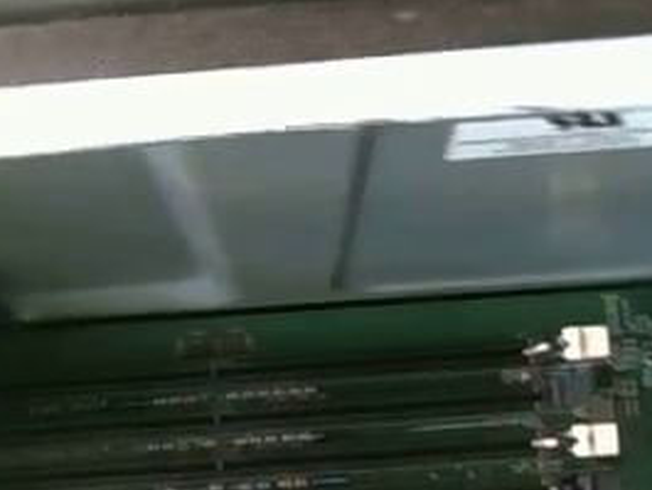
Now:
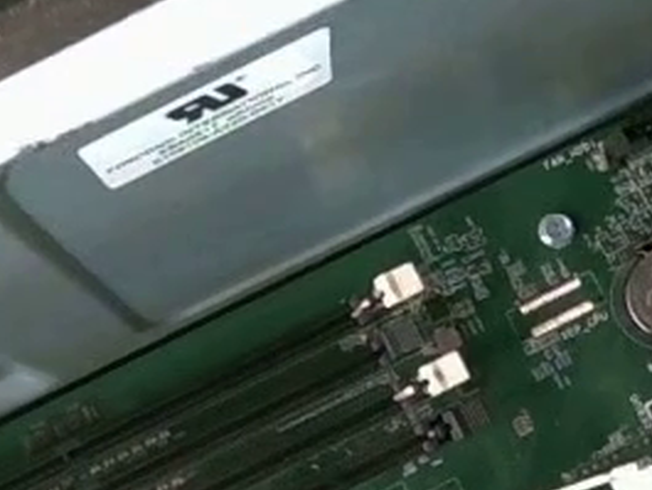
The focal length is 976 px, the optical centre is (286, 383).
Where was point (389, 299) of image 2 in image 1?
[572, 352]
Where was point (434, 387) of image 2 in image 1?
[580, 449]
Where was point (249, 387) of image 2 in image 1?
[404, 379]
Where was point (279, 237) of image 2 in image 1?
[503, 256]
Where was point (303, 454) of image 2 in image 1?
[429, 459]
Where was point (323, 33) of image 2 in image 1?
out of view
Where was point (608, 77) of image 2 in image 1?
out of view
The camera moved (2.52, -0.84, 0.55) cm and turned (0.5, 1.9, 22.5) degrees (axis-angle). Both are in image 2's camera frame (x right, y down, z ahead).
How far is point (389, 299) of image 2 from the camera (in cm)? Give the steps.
Same point in image 1: (572, 352)
Lens distortion: small
Corrected for the turn = (572, 352) rotated by (-0.5, -1.9, -22.5) degrees = (506, 261)
Disparity in x = 506 - 389 = 117 px
Pixels from centre = 506 - 286 = 220 px
Depth = (focal length * move right - pixels from centre * move ahead) / disparity = (976 * 2.52 - 220 * 0.55) / 117 = (2459.52 - 121) / 117 = 2338.52 / 117 = 20.0 cm
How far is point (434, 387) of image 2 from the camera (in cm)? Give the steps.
Same point in image 1: (580, 449)
Lens distortion: small
Corrected for the turn = (580, 449) rotated by (-0.5, -1.9, -22.5) degrees = (550, 346)
Disparity in x = 550 - 434 = 116 px
Pixels from centre = 550 - 286 = 264 px
Depth = (focal length * move right - pixels from centre * move ahead) / disparity = (976 * 2.52 - 264 * 0.55) / 116 = (2459.52 - 145.2) / 116 = 2314.32 / 116 = 20.0 cm
